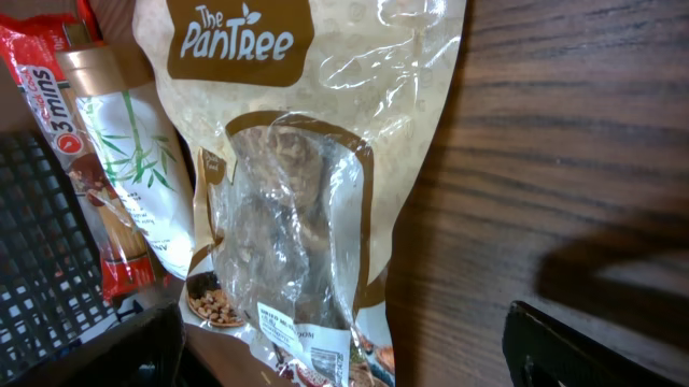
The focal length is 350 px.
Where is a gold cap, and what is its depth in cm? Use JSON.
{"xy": [106, 69], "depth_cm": 20.0}
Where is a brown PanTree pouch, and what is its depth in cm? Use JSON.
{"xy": [303, 82], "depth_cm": 11.0}
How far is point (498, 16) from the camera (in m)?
0.085
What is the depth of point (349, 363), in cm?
15.5
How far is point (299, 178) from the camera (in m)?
0.129
